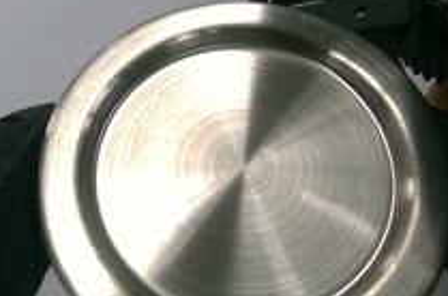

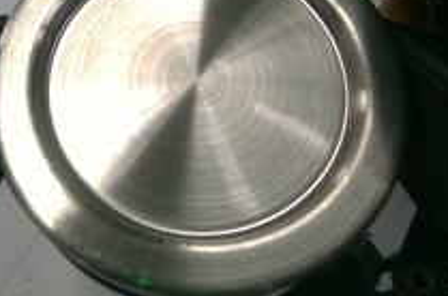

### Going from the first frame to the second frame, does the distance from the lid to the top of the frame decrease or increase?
decrease

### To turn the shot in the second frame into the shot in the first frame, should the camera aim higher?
yes

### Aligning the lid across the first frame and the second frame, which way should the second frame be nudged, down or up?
down

